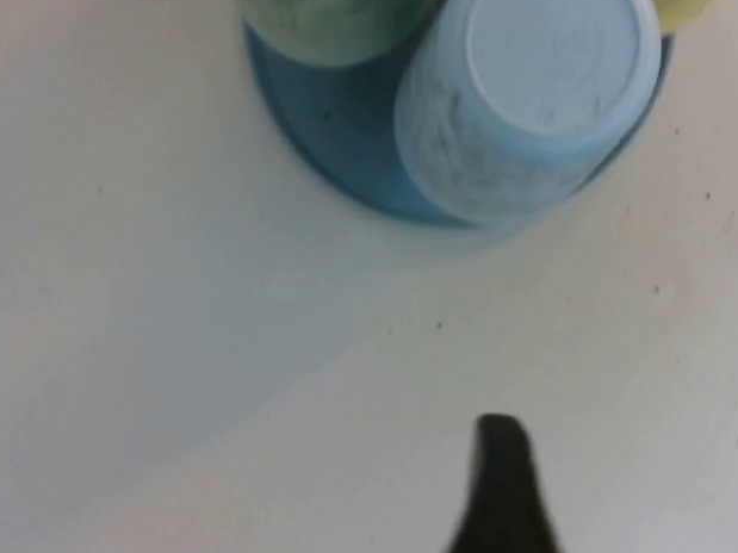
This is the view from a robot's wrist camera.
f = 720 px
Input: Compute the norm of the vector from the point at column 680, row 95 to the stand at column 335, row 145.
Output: 6.2 in
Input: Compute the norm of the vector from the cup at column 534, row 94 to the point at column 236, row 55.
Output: 7.1 in
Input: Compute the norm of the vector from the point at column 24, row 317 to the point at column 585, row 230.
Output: 10.2 in
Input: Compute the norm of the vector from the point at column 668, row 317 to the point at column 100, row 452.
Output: 10.5 in
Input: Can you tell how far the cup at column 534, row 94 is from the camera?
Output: 7.5 in
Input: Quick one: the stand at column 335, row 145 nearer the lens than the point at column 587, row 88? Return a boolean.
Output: false
